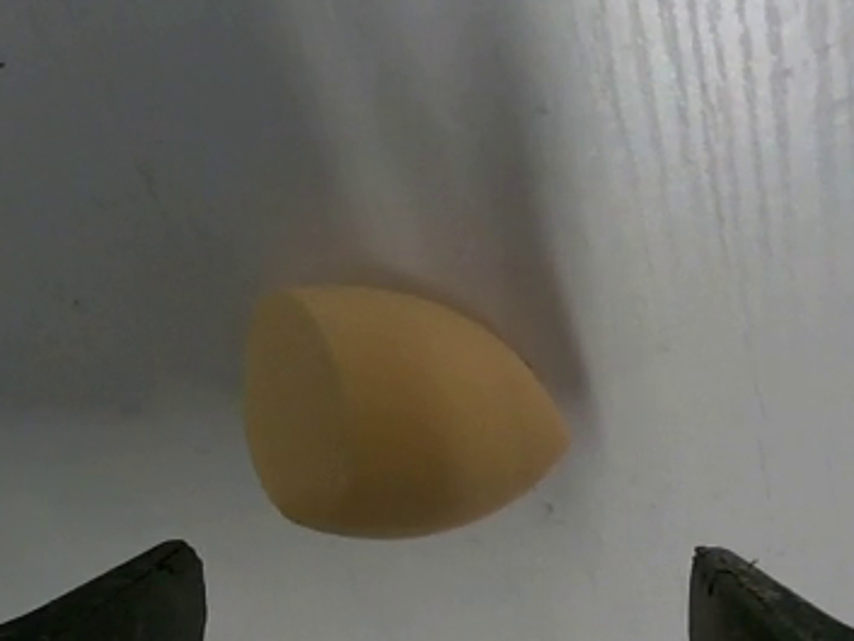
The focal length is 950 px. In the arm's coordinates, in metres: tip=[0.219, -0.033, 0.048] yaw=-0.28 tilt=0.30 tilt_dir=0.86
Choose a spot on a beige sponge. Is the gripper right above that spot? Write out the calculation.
Beige sponge: at (400, 424)
Going straight down, the gripper lands at: (437, 540)
Offset right in the picture: about -0.005 m
Offset up in the picture: about 0.024 m
Picture right, in the arm's axes = (cos(yaw), sin(yaw)) = (cos(-0.28), sin(-0.28)) = (0.961, -0.276)
Picture up, in the arm's axes = (-sin(yaw), cos(yaw)) = (0.276, 0.961)
Move = offset right * picture right + offset up * picture up = -0.005 * (0.961, -0.276) + 0.024 * (0.276, 0.961) = (0.002, 0.024) m
Target = tip + move = (0.219, -0.033) + (0.002, 0.024) = (0.221, -0.009) m
Length of the move = sqrt(0.002^2 + 0.024^2) = 0.024 m
Lined up (within 0.02 m)? 0.024 >= 0.02, so no
